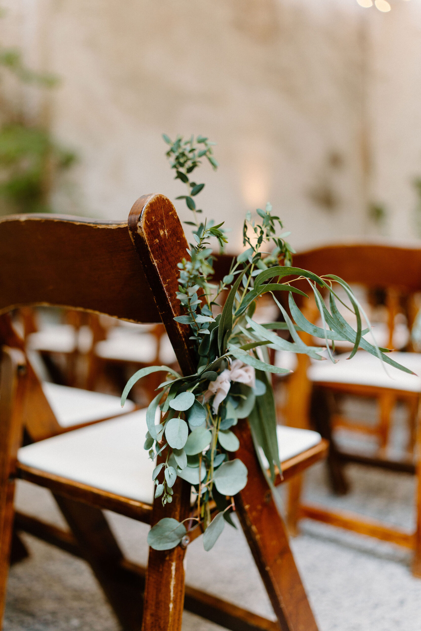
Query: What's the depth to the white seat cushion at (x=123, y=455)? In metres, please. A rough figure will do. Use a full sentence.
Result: The distance from the camera to the white seat cushion at (x=123, y=455) is 0.96 metres.
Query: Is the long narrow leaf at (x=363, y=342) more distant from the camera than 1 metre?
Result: no
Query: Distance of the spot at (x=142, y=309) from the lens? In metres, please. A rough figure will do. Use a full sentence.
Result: From where the picture was taken, the spot at (x=142, y=309) is about 0.76 metres away.
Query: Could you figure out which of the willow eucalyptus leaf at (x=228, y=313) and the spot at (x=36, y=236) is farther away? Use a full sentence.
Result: Between the willow eucalyptus leaf at (x=228, y=313) and the spot at (x=36, y=236), the one lying at greater depth is the spot at (x=36, y=236).
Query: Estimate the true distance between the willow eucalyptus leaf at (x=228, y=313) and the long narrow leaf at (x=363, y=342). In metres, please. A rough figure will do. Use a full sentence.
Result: In the real scene, the willow eucalyptus leaf at (x=228, y=313) and the long narrow leaf at (x=363, y=342) are separated by 0.14 metres, point to point.
